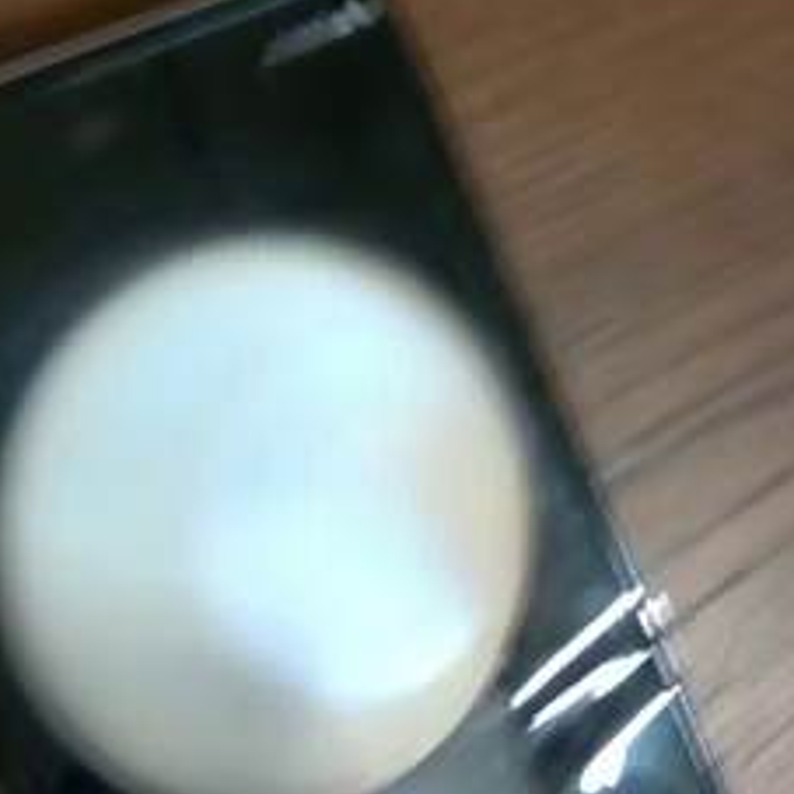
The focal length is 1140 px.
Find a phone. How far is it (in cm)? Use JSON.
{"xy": [260, 564], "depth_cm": 11.2}
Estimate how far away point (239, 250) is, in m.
0.11
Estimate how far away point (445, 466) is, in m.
0.12
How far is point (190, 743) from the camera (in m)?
0.11
